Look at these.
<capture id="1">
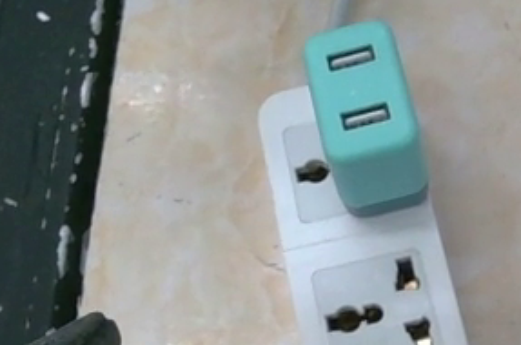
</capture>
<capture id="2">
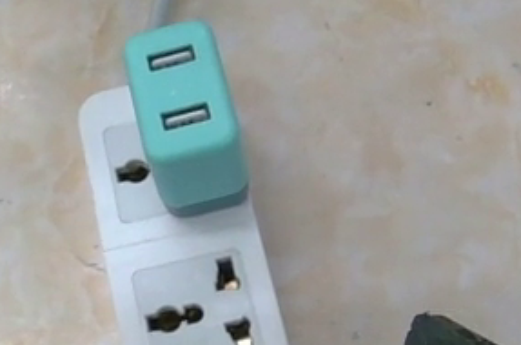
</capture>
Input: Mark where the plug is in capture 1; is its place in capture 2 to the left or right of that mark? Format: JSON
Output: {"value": "left"}
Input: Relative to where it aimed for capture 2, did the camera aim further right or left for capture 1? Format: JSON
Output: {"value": "left"}
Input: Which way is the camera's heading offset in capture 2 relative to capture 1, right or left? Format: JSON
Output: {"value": "right"}
